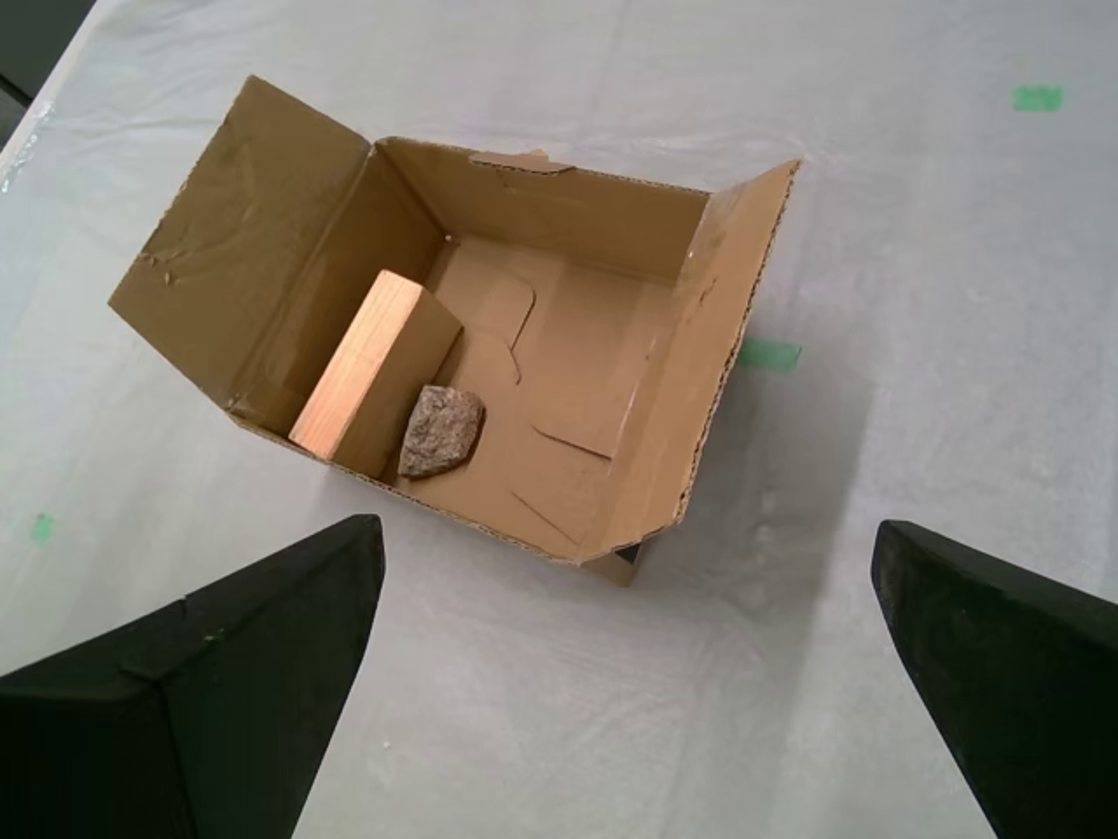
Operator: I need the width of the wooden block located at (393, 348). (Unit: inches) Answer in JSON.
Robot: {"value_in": 2.3}
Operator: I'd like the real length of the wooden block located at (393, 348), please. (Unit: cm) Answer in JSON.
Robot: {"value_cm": 12.1}
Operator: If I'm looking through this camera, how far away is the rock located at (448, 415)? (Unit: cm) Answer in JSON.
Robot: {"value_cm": 44.1}
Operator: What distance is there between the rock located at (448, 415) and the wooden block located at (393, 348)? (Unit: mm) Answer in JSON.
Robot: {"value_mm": 54}
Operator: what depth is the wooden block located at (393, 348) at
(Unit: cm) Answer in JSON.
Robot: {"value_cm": 42.6}
